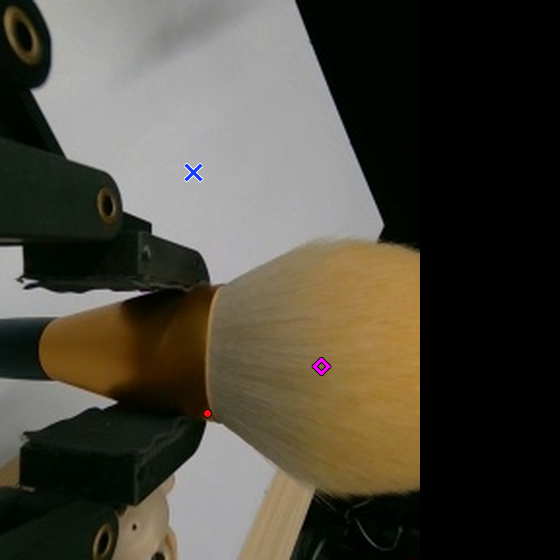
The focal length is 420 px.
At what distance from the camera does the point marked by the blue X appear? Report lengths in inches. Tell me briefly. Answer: Roughly 12.7 in from the viewpoint.
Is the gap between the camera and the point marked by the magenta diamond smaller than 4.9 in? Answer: Yes.
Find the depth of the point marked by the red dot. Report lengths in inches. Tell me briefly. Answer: Somewhere near 3.3 in.
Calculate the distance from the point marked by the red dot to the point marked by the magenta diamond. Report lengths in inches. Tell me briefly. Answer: About 1.1 in.
